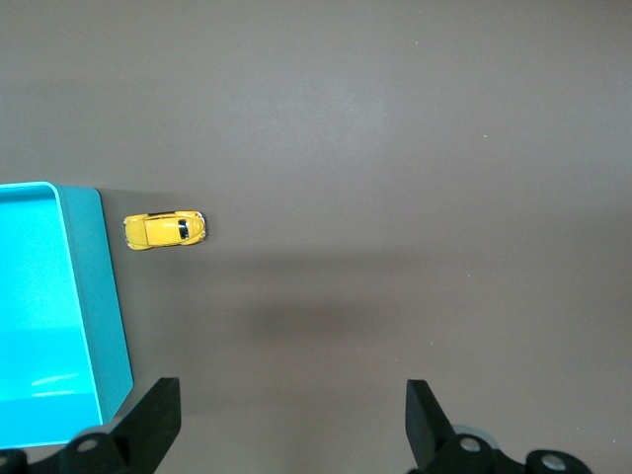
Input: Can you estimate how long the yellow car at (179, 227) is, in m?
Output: It's about 0.107 metres long.
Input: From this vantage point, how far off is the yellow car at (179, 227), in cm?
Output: Roughly 50.3 centimetres.
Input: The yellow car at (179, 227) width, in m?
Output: Looks like 0.043 metres.
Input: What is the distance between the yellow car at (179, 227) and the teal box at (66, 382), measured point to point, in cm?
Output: My estimate is 30.6 centimetres.
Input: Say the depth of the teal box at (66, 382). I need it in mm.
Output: Looks like 566 millimetres.
